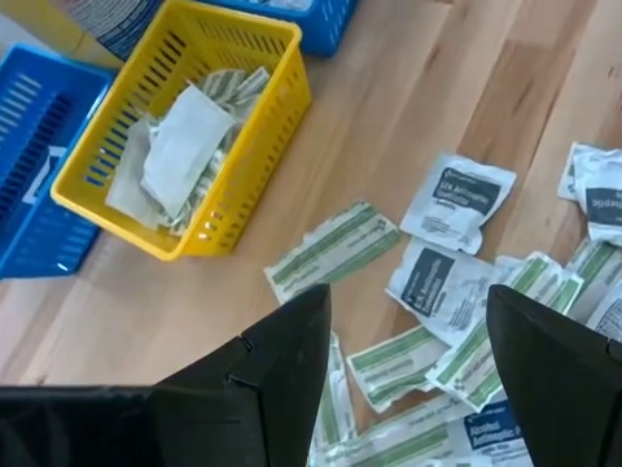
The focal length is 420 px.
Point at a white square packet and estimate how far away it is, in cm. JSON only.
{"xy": [465, 187], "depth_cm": 24.6}
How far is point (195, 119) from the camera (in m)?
0.241
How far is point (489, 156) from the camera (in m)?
0.251
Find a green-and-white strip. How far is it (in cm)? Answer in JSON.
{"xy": [359, 234], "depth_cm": 25.5}
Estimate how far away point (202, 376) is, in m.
0.061
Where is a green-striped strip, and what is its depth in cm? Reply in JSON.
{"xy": [399, 345], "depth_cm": 23.2}
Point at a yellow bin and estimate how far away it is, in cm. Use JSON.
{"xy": [204, 39], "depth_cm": 29.4}
